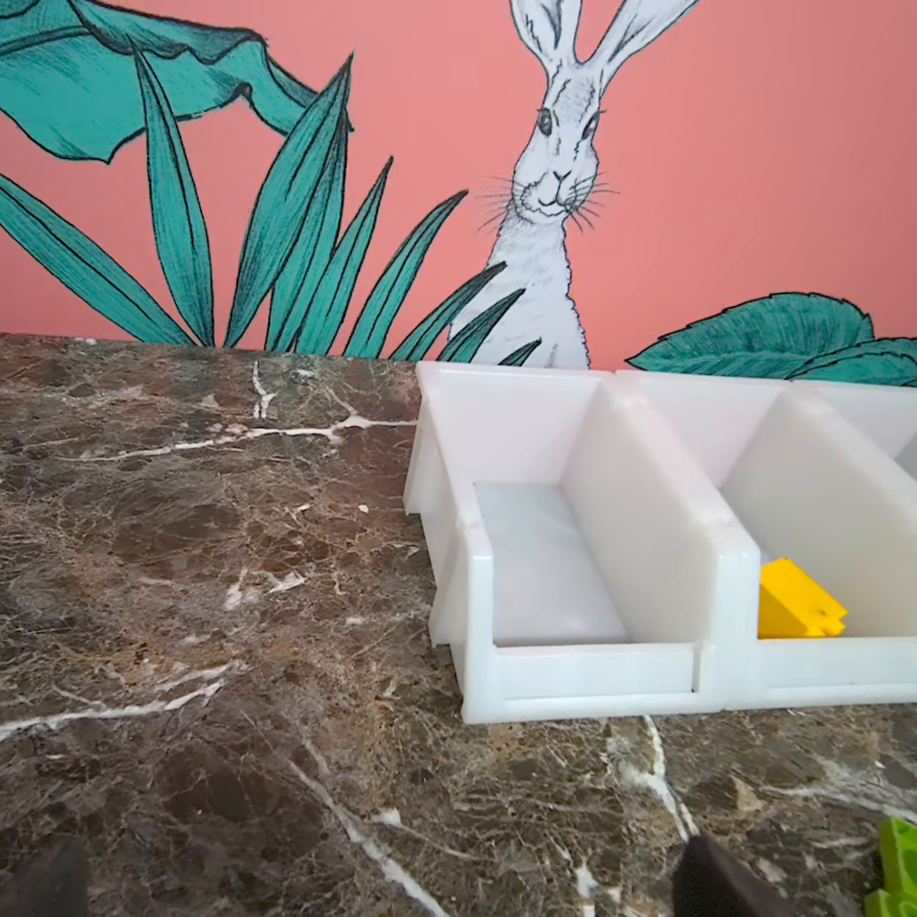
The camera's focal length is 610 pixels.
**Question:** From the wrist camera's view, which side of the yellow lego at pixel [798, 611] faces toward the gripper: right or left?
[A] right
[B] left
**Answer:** [B] left

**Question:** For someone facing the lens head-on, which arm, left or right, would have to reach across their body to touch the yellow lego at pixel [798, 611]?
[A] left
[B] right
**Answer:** [B] right

